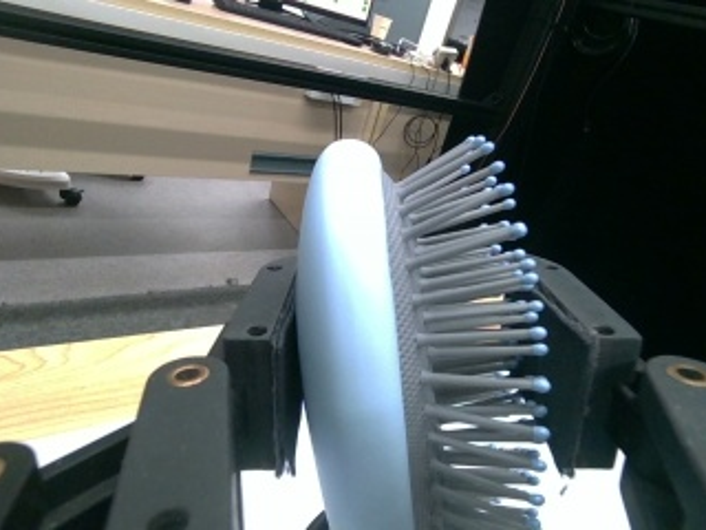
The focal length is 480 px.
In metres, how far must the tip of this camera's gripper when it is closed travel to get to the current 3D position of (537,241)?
1.445

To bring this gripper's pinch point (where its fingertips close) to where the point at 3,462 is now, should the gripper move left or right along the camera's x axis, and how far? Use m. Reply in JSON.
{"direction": "left", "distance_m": 0.051}

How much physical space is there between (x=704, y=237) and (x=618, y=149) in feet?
1.001

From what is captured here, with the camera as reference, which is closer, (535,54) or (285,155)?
(535,54)

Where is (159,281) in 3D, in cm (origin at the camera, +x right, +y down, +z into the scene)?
(-57.0, 4.9, 141.8)

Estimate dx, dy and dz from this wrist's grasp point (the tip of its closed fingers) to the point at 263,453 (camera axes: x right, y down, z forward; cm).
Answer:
(-2.6, 2.4, -3.5)

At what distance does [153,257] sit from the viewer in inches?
59.34

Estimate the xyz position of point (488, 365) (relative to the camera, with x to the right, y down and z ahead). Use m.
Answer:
(0.024, 0.018, 0.084)

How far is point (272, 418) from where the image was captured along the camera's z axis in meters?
0.077

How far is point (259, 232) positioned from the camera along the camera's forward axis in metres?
1.818

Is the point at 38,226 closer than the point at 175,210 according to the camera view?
Yes

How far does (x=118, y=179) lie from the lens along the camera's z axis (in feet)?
6.166

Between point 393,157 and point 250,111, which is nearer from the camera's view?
point 250,111

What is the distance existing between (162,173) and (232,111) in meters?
0.252

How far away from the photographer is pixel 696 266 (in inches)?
42.11

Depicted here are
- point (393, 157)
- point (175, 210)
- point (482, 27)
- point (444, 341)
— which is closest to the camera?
point (444, 341)

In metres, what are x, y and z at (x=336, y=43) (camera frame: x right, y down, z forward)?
(-0.047, -0.632, 1.361)

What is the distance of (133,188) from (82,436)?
5.848 feet

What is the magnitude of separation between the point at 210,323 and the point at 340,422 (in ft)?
4.343

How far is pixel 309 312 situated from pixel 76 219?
69.07 inches

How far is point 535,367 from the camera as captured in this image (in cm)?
8.6

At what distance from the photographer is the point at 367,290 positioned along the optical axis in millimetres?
75

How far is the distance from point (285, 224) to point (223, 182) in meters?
0.408

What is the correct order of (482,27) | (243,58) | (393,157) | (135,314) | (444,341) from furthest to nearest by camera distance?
(393,157)
(135,314)
(482,27)
(243,58)
(444,341)

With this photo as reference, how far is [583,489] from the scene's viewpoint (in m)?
0.323

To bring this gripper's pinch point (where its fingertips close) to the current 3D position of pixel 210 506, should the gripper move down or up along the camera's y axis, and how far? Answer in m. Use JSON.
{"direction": "down", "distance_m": 0.017}

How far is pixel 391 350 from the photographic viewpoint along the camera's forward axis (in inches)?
2.90
